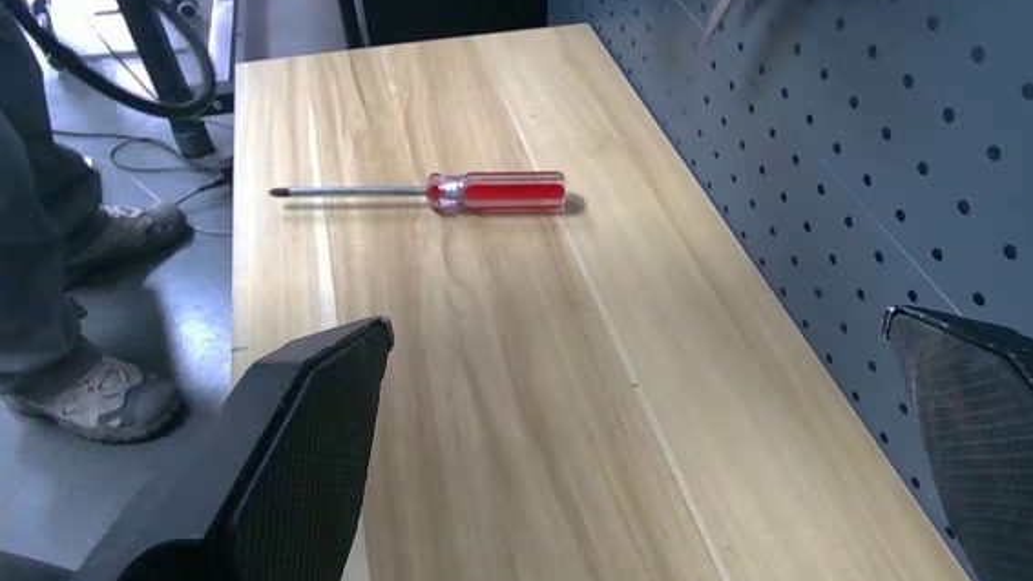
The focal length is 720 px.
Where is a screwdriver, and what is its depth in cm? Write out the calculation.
Position in the image: (477, 192)
Edges: (272, 196), (566, 191)
Size in pixels = sqrt((566 - 272)^2 + (196 - 191)^2) = 294 px
Physical size: about 18.3 cm
Distance = focal length * physical size / size in pixels = 720 * 18.3 / 294 = 44.8 cm
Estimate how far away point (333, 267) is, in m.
0.409
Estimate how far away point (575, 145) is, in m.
0.502
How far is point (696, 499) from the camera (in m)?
0.317
